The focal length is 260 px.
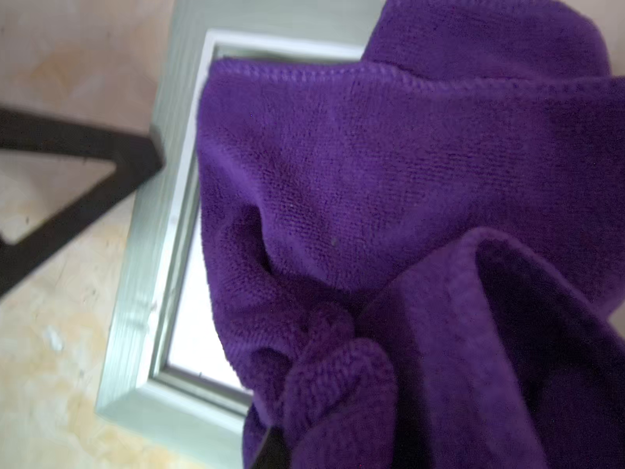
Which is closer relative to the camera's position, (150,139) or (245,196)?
(245,196)

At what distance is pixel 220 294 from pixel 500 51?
0.124m

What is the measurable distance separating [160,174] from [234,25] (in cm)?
7.9

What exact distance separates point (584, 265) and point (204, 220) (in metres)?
0.130

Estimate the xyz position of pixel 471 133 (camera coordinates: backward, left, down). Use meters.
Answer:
(-0.083, -0.051, -0.030)

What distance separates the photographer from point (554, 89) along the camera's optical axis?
80mm

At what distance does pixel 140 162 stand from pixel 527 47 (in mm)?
157

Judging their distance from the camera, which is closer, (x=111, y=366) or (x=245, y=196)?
(x=245, y=196)

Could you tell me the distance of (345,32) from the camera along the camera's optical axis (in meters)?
0.115

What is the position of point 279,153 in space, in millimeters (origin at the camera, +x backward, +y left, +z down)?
(-97, 12, -28)

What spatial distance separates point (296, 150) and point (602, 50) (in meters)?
0.112

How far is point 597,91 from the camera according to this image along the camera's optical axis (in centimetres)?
7.7

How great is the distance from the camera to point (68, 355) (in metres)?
0.156

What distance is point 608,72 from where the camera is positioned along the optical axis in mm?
91

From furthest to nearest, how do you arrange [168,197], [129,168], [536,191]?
[168,197]
[129,168]
[536,191]

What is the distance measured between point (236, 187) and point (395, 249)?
2.51 inches

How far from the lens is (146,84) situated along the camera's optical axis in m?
0.143

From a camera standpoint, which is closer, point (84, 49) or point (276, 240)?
point (276, 240)

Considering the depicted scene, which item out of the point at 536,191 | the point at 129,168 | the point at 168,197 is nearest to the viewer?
the point at 536,191

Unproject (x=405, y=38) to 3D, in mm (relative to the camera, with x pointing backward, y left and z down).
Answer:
(-89, -32, -63)

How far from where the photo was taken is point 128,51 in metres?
0.146

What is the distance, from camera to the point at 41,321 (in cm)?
16.0

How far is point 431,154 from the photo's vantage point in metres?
0.085
